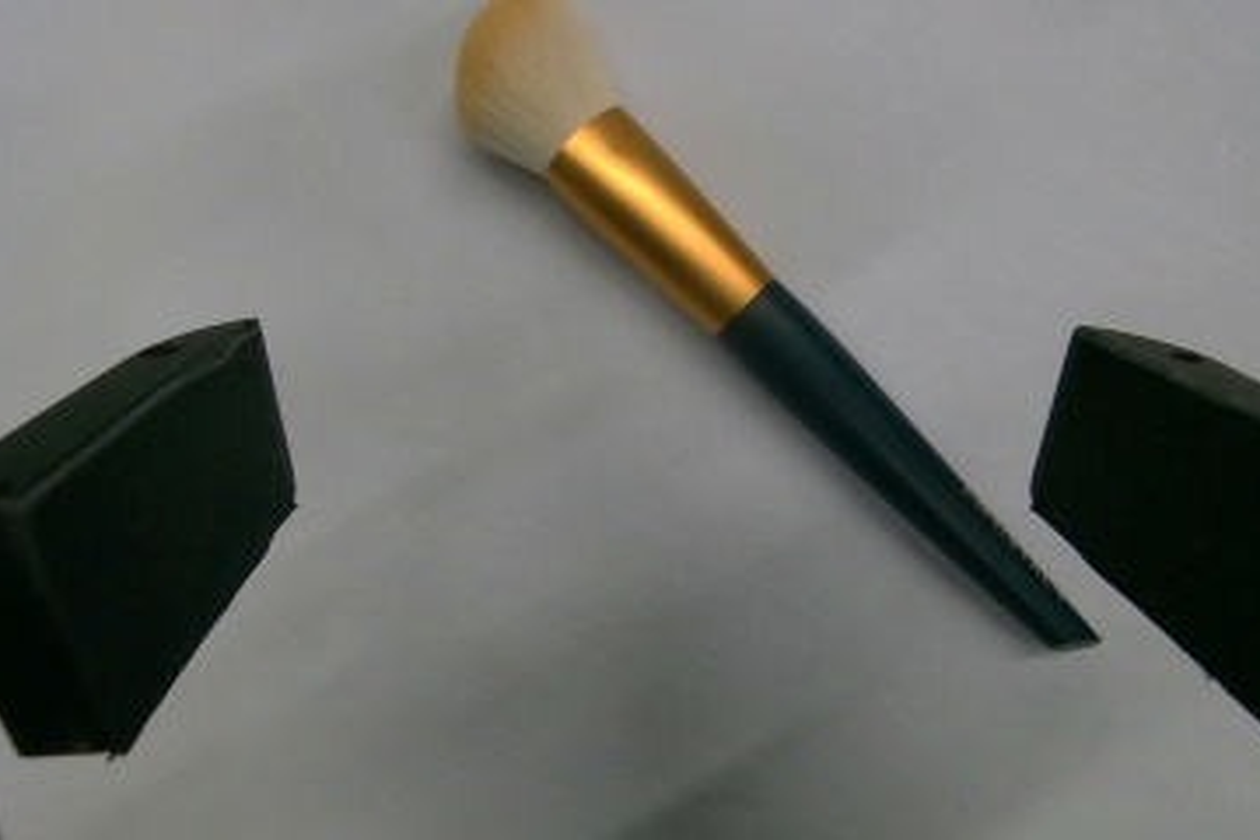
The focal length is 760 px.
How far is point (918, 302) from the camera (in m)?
0.16
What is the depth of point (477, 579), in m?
0.15
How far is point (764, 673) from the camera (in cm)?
15.4
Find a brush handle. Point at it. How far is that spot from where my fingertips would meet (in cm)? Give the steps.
Where the fingertips would meet: at (653, 387), depth ~ 10.8 cm
Brush handle: at (785, 348), depth ~ 14.7 cm
Forward = object depth - fingertip depth = 14.7 - 10.8 = 3.9 cm
Right of the fingertips ~ 2.7 cm
Down from the fingertips ~ -0.9 cm
Distance = sqrt(forward**2 + right**2 + down**2) = sqrt(3.9**2 + 2.7**2 + (-0.9)**2) = 4.8 cm
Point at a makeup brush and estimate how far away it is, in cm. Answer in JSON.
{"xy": [544, 117], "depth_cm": 14.3}
